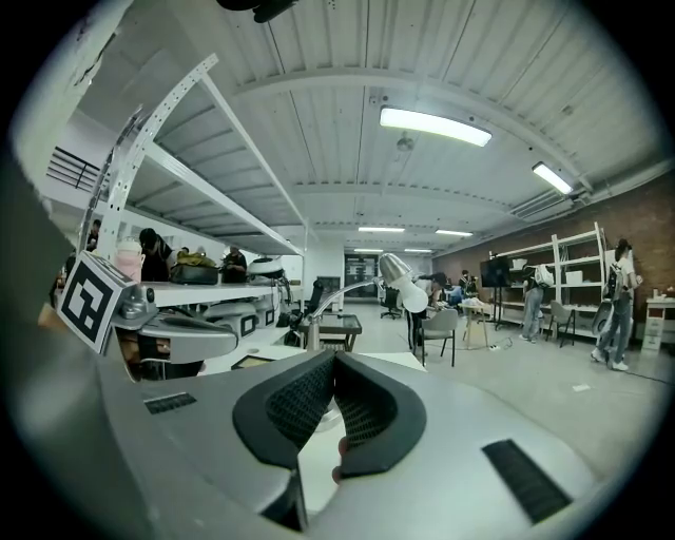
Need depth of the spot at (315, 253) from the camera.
16.3 feet from the camera.
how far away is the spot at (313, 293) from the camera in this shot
Maybe 10.7 feet.
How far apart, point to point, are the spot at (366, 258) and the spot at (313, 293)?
Just about 8.5 feet.
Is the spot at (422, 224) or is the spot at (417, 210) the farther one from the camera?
The spot at (422, 224) is farther.
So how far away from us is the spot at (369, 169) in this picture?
The depth is 7.4 feet.
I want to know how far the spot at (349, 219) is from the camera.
The camera is 14.3 feet from the spot at (349, 219).
